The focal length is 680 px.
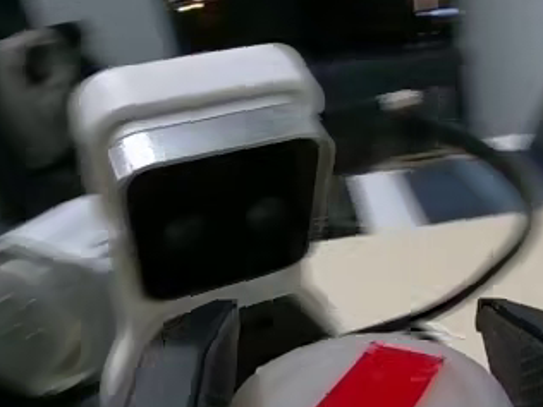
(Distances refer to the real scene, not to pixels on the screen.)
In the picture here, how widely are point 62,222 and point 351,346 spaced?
0.560 feet

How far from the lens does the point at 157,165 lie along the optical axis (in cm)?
12.2

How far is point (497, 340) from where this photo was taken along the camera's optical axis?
9.6cm

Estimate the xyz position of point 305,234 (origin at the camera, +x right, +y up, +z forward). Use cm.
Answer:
(0.7, -0.7, 14.5)

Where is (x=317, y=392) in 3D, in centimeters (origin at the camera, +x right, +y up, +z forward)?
(0.6, -2.4, 8.6)

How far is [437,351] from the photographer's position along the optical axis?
0.091m

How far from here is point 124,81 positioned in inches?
5.23

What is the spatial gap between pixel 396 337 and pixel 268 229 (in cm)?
5.0

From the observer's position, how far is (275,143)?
0.127 metres

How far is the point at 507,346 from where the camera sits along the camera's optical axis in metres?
0.091

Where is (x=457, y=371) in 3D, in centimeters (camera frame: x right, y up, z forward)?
(2.4, -2.2, 8.6)

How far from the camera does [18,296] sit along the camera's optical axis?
22.6cm

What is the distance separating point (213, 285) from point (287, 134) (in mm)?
37

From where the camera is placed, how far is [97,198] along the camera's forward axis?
132 millimetres

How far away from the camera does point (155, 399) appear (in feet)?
0.228
